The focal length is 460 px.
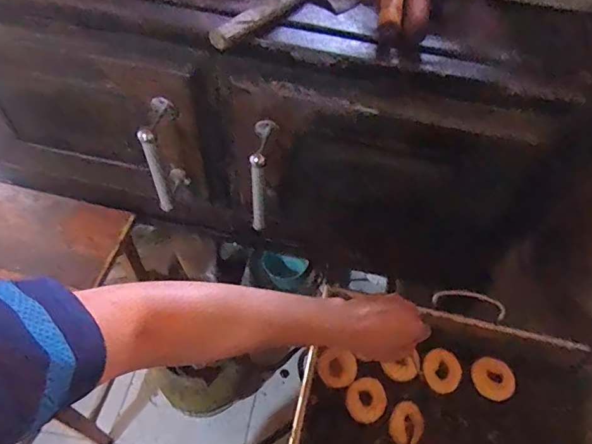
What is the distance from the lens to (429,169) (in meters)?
0.969

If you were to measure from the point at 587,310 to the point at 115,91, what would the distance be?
108.0 centimetres

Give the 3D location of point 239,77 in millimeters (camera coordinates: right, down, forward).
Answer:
(-87, -223, 712)

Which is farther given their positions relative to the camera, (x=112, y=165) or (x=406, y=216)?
(x=406, y=216)

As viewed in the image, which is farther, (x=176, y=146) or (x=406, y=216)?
(x=406, y=216)

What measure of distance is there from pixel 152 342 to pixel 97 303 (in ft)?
0.210

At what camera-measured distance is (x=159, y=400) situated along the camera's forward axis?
1494mm

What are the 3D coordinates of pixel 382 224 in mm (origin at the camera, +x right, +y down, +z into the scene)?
(207, 5, 1098)

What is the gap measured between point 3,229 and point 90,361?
0.919 m

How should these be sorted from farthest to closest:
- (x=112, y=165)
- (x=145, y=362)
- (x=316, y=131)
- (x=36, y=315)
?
(x=112, y=165) → (x=316, y=131) → (x=145, y=362) → (x=36, y=315)

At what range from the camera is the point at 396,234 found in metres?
1.122

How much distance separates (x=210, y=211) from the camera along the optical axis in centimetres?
101.9

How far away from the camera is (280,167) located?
34.70 inches

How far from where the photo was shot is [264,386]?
154.5cm

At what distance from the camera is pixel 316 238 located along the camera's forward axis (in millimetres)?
1122

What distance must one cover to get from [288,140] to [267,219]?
10.22 inches

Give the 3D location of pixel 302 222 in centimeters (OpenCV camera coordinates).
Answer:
(1.6, 0.2, 107.2)

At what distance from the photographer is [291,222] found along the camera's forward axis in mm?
1060

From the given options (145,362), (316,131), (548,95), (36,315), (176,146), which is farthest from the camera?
(176,146)

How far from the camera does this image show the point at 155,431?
4.814 feet

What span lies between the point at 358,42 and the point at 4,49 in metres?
0.582

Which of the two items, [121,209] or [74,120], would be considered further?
[121,209]

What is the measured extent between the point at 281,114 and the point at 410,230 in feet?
1.651
